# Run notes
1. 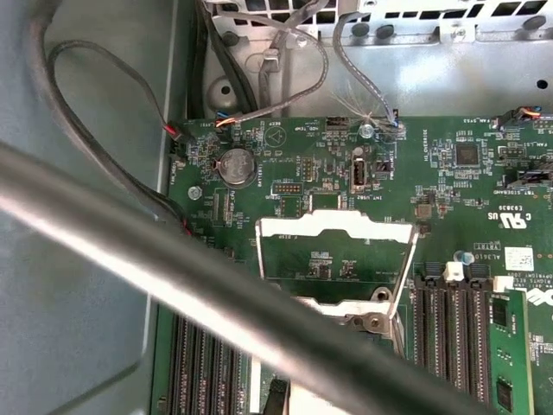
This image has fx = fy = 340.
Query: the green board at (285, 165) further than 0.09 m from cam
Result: Yes
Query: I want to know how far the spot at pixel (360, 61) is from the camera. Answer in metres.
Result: About 0.208 m.
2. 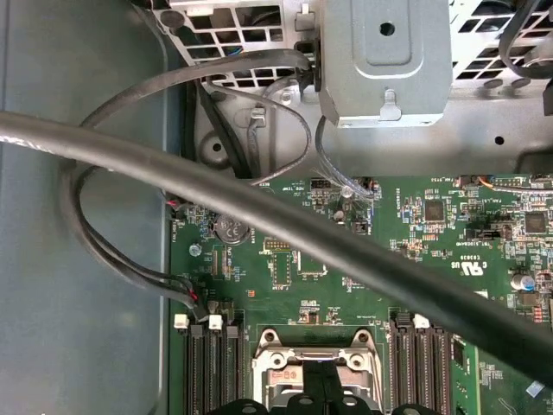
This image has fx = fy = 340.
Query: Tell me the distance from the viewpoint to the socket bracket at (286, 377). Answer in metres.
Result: Around 0.197 m.
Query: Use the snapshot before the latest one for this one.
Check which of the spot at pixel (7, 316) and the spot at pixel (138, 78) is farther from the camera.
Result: I'd go with the spot at pixel (138, 78).
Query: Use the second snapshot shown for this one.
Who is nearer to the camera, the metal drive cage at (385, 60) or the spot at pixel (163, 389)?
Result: Going with the metal drive cage at (385, 60).
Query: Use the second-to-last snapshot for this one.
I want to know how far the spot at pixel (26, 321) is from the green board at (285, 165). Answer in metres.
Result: They're about 0.132 m apart.
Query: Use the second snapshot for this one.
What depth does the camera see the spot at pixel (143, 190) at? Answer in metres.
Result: The spot at pixel (143, 190) sits about 0.185 m away.
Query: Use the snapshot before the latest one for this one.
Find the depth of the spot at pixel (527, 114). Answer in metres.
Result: The spot at pixel (527, 114) sits about 0.160 m away.
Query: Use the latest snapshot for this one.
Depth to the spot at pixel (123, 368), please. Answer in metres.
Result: Roughly 0.163 m.
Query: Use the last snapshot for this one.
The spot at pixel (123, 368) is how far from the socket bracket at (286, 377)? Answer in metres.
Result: ~0.088 m
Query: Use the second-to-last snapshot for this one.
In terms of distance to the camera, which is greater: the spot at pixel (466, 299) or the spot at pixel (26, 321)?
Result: The farther one is the spot at pixel (466, 299).
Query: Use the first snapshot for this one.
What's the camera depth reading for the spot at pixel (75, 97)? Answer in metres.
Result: Its depth is about 0.123 m.
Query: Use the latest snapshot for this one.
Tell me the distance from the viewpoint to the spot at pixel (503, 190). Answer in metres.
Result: Depth: 0.202 m.
